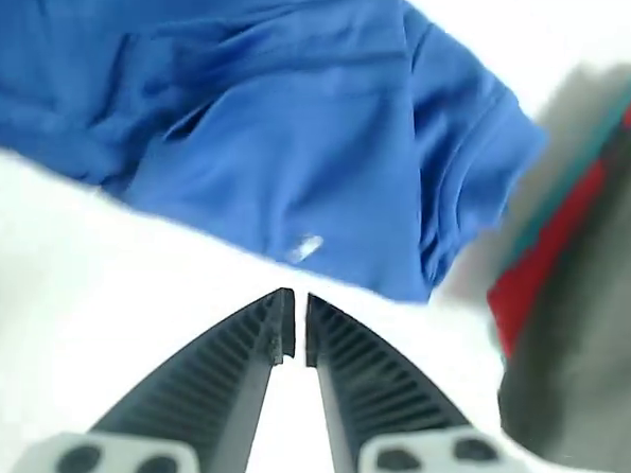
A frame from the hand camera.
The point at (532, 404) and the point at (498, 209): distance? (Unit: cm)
7.3
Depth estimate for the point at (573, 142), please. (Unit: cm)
20.4
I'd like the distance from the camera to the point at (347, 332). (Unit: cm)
11.4
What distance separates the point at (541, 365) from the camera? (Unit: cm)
17.1
